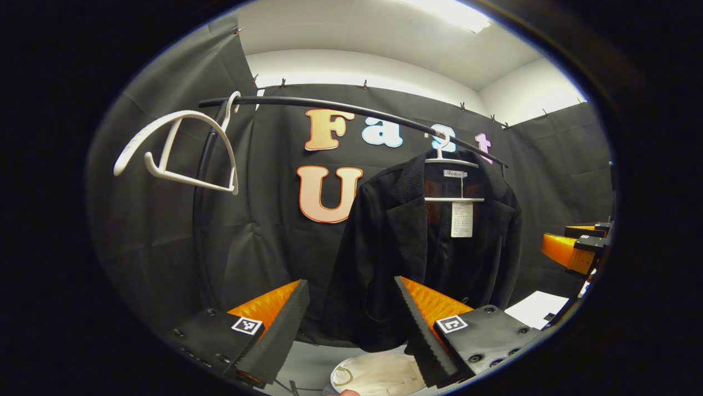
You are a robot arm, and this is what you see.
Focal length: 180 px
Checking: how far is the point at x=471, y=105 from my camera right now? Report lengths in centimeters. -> 155.1
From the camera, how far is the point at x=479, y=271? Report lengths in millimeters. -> 293
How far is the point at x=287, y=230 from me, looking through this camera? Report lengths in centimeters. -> 90.1
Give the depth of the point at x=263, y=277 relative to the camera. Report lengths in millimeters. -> 775
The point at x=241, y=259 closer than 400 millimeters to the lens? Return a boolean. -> false
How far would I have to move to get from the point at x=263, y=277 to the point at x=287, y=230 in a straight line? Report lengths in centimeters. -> 33.1
